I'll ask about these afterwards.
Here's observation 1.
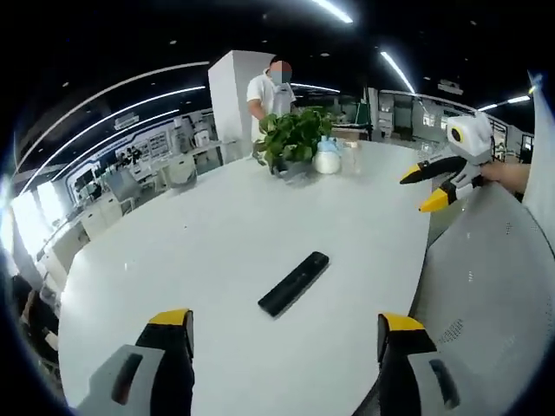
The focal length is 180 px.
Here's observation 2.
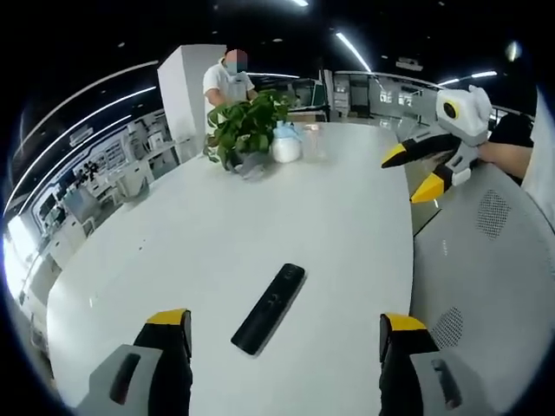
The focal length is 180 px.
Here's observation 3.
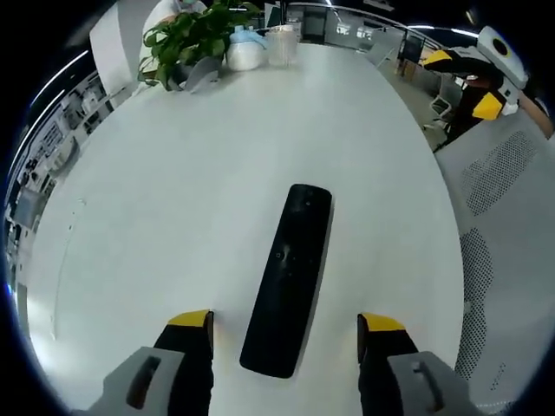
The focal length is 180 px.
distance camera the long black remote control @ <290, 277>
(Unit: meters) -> 0.126 metres
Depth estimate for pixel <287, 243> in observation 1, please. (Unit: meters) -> 0.398 metres
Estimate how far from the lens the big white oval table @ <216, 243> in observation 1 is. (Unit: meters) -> 0.430 metres
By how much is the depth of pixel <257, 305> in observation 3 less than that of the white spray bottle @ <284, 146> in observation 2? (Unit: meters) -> 0.495 metres
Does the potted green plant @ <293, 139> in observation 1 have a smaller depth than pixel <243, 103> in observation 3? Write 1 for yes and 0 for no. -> 0
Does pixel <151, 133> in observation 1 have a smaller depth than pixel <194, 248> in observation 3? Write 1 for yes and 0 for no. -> 0
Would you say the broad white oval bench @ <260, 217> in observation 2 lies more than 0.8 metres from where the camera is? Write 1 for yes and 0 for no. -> 0
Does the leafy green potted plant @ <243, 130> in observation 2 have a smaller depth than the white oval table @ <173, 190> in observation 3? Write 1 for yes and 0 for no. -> 0
